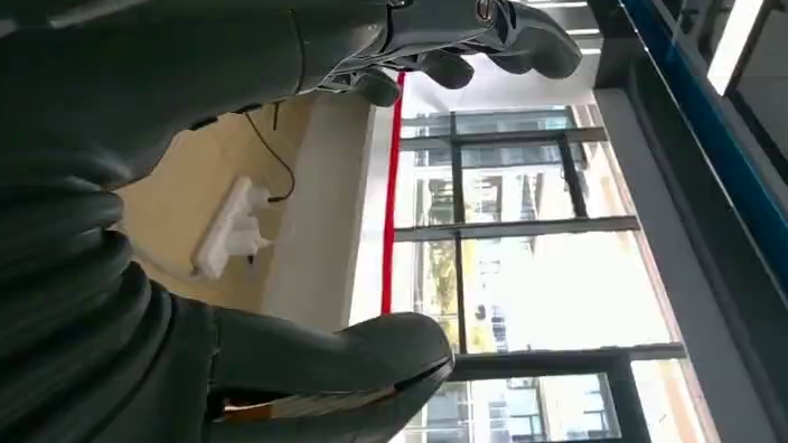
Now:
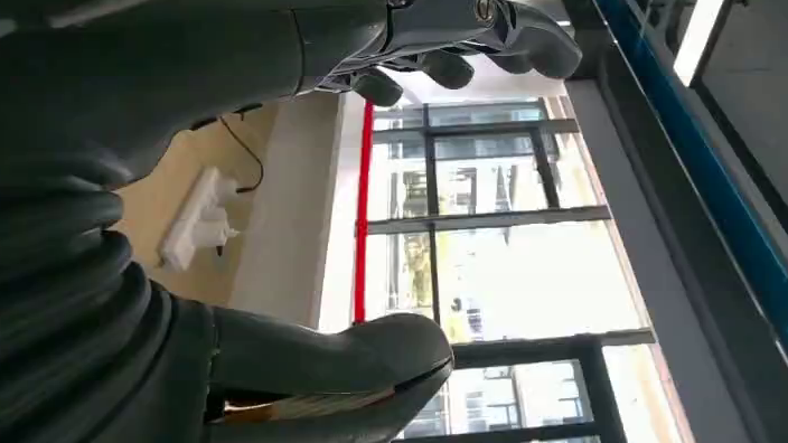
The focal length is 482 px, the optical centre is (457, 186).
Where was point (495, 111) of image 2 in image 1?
[521, 119]
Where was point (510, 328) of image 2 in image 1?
[534, 338]
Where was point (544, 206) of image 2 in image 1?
[571, 215]
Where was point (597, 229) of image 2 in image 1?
[625, 240]
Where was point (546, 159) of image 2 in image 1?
[574, 168]
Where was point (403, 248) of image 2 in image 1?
[428, 256]
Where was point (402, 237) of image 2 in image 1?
[427, 245]
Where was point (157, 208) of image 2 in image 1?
[192, 218]
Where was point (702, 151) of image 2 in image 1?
[737, 162]
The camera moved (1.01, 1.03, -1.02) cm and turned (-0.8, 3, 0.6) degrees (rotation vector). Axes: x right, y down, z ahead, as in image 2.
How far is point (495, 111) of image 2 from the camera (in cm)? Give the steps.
In image 1: (521, 119)
Lens distortion: small
With the camera's turn undone = (521, 119) rotated by (0.8, -3, -0.6) degrees = (495, 112)
Shift in y = 112 − 111 = 1 px, too small to triangulate
Estimated depth ≈ 569.6 cm
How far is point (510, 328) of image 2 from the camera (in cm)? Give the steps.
In image 1: (534, 338)
Lens distortion: small
With the camera's turn undone = (534, 338) rotated by (0.8, -3, -0.6) degrees = (510, 329)
Shift in y = 329 − 328 = 1 px, too small to triangulate
Estimated depth ≈ 423.1 cm
